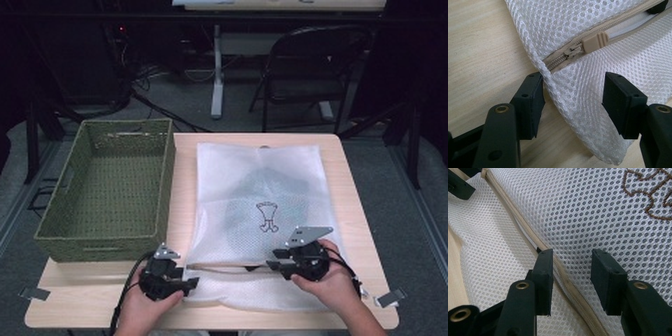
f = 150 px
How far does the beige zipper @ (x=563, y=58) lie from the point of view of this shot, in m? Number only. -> 0.097
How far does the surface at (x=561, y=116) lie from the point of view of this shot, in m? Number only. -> 0.106
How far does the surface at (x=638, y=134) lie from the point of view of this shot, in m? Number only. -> 0.076
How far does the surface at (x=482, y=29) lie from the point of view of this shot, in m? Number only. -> 0.117
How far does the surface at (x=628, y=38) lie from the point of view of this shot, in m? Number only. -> 0.140
